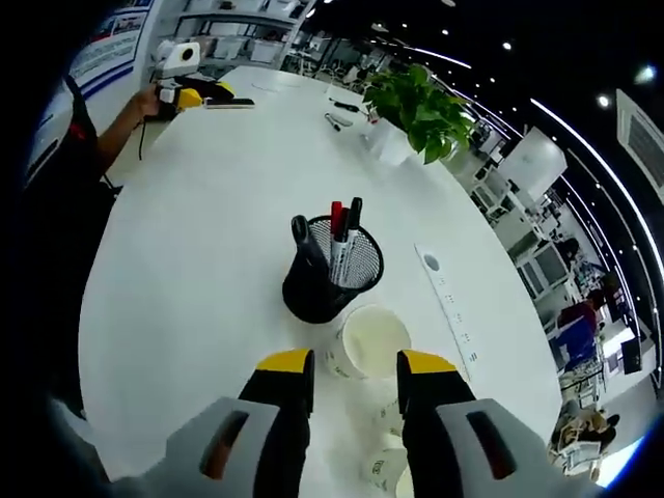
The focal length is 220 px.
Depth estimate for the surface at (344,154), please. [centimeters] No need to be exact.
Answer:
The camera is 56 cm from the surface at (344,154).
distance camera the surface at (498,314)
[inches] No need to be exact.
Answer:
The depth is 18 in.
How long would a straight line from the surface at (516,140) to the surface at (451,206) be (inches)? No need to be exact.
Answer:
About 235 in.
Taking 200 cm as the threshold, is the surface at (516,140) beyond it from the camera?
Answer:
Yep
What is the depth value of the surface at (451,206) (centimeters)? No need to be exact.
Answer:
The surface at (451,206) sits about 70 cm away.
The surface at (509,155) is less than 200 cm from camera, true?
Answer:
Nope
